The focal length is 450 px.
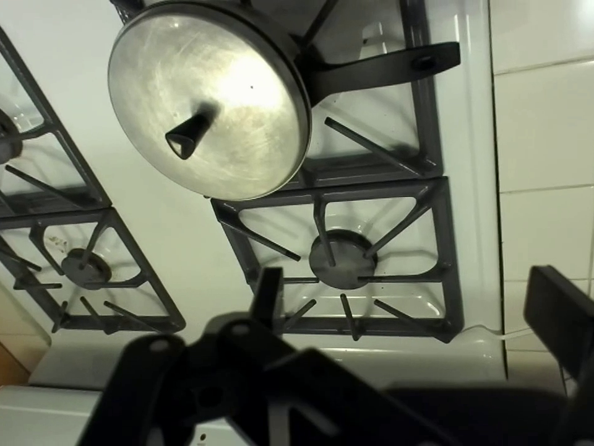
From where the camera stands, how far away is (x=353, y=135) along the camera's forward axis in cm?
39.9

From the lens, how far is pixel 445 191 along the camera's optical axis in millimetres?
433

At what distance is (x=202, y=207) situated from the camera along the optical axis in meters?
0.549

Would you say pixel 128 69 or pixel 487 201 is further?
pixel 487 201

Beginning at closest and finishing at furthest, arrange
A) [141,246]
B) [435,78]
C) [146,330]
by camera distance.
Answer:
[435,78] < [141,246] < [146,330]

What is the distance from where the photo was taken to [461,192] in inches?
17.03

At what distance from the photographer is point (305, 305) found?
58.6 cm

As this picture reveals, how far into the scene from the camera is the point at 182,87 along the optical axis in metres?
0.332

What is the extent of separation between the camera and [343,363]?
0.634 m

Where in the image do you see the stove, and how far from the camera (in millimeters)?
[180,247], 605 millimeters

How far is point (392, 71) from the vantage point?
31.2 centimetres

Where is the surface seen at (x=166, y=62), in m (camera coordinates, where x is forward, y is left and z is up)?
(0.324, 0.091, 0.112)

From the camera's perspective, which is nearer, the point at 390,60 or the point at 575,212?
the point at 390,60

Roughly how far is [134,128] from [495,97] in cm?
29.6

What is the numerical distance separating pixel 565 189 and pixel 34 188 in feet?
2.027

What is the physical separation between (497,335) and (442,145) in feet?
0.861

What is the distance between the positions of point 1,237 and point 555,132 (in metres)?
0.741

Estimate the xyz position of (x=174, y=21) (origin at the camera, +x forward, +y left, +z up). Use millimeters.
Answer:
(303, 80, 131)
